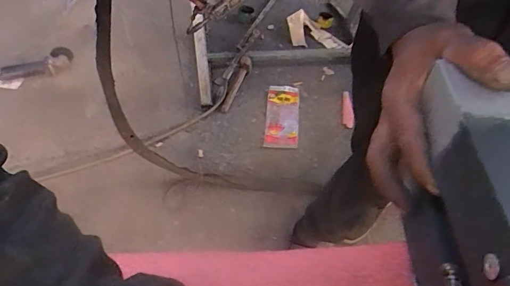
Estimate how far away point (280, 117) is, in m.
1.58
